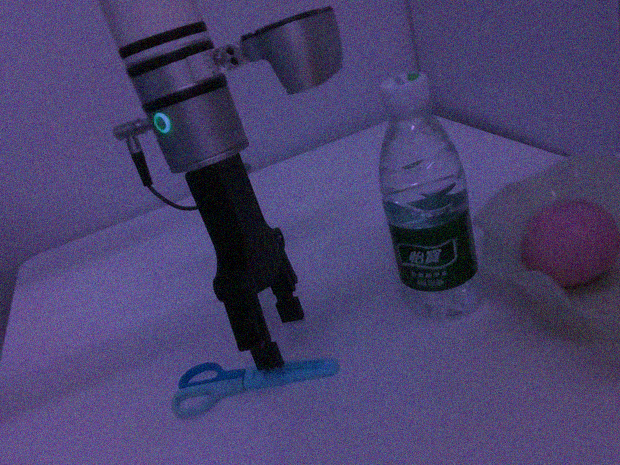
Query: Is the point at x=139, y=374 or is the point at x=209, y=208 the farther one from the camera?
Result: The point at x=139, y=374.
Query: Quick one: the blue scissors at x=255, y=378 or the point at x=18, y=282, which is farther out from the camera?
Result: The point at x=18, y=282 sits farther back.
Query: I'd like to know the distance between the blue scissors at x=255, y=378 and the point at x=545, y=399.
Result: Close to 19.6 centimeters.
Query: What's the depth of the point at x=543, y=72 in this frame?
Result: It's about 61.0 centimeters away.
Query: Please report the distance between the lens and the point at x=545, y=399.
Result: Its depth is about 35.0 centimeters.
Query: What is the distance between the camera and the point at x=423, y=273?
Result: Its depth is about 41.3 centimeters.
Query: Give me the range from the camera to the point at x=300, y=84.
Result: I'd estimate 34.7 centimeters.
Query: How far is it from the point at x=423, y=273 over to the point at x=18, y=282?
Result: The distance is about 51.9 centimeters.
